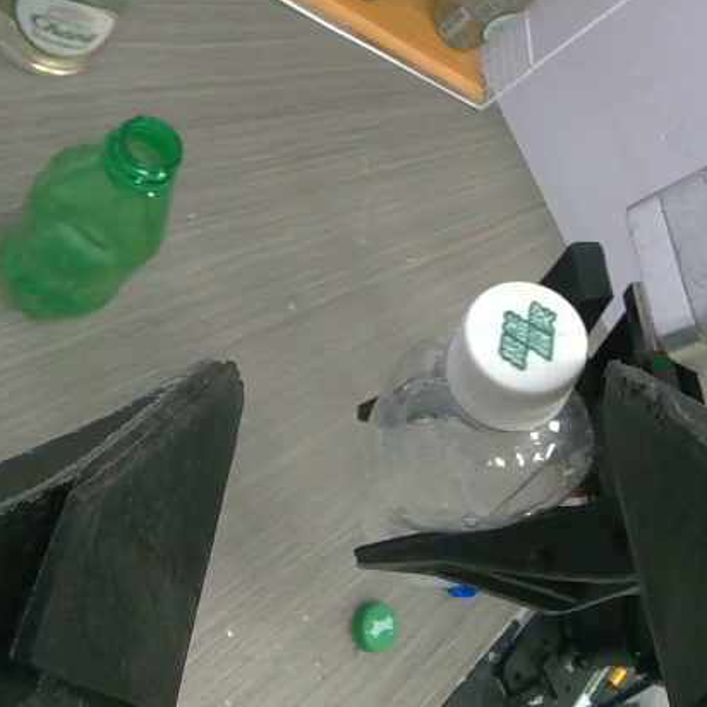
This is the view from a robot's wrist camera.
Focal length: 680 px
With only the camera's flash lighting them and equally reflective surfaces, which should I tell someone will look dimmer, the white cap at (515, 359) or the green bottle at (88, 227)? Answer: The green bottle
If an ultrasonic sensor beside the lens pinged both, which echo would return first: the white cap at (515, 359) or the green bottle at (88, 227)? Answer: The white cap
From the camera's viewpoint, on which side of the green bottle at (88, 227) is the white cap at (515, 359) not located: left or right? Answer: Left
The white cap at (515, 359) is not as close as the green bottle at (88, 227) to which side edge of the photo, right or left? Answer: Left
